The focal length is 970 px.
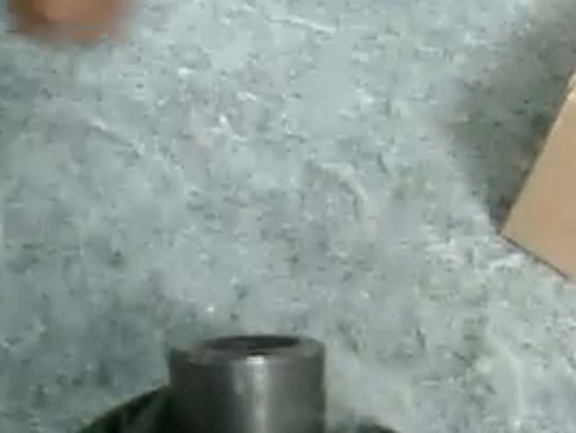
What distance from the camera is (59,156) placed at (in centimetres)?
24.5

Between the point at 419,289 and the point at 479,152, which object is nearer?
the point at 419,289

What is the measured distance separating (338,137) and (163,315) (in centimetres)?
7.3

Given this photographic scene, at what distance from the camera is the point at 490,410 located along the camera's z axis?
0.703 ft

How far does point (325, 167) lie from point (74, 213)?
65mm

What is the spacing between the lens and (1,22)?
273mm

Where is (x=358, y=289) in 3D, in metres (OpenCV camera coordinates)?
(0.017, 0.017, 0.231)

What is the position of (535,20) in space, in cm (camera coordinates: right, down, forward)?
(7.7, -6.1, 30.5)

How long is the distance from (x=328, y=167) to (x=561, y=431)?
8.8 centimetres

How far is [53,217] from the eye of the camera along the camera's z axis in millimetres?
233

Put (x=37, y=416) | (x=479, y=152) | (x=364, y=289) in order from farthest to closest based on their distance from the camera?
(x=479, y=152) → (x=364, y=289) → (x=37, y=416)

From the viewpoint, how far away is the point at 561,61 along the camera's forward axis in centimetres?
29.4

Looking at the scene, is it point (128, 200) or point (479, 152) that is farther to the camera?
point (479, 152)

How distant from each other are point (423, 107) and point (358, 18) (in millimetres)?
39

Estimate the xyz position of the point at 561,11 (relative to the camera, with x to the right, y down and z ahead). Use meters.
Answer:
(0.087, -0.065, 0.309)

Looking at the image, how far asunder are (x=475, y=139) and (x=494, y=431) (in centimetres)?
8.9

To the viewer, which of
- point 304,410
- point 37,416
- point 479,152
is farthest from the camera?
point 479,152

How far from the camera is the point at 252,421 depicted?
0.106 meters

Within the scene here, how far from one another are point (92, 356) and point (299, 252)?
5.6cm

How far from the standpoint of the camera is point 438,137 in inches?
10.51

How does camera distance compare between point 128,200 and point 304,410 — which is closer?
point 304,410

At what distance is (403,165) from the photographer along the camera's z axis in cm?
25.8

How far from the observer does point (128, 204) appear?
0.783ft
